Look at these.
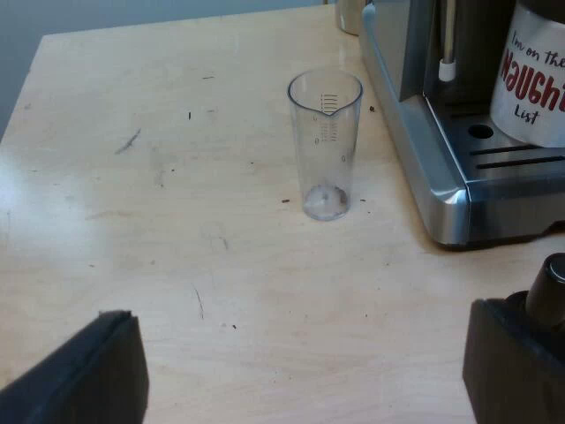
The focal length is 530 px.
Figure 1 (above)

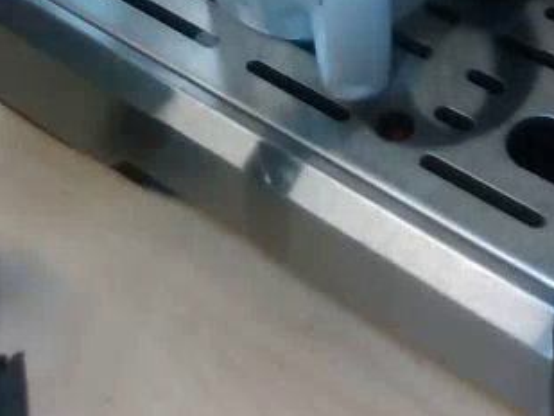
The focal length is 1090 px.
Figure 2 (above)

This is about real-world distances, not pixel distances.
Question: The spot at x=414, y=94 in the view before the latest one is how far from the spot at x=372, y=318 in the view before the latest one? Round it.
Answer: Around 20 cm.

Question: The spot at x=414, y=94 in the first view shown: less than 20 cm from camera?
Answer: No.

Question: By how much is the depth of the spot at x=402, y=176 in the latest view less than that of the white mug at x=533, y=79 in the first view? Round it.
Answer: 8 cm.

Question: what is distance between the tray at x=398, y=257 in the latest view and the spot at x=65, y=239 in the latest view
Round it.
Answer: Around 12 cm.

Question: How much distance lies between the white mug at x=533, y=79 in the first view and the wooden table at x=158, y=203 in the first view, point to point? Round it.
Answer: Around 31 cm.

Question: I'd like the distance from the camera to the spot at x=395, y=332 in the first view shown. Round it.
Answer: Around 37 cm.

